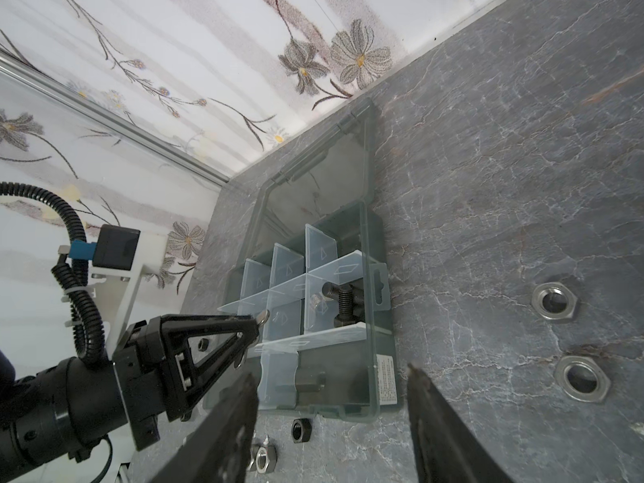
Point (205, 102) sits 62.3 centimeters from the camera.
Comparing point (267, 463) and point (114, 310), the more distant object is point (267, 463).
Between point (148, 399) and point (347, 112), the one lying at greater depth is point (347, 112).
